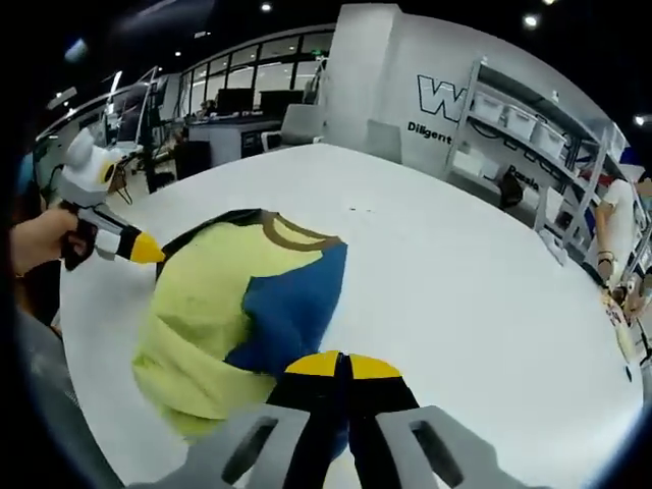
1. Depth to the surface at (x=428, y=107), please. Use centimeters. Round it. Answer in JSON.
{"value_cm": 186}
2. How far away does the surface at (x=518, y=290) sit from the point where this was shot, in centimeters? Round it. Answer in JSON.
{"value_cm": 33}
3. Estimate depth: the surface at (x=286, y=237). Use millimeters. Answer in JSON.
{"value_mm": 315}
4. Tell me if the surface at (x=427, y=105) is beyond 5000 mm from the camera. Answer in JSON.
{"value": false}
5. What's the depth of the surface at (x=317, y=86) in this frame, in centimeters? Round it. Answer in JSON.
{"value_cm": 187}
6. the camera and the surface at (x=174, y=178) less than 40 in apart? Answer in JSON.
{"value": false}
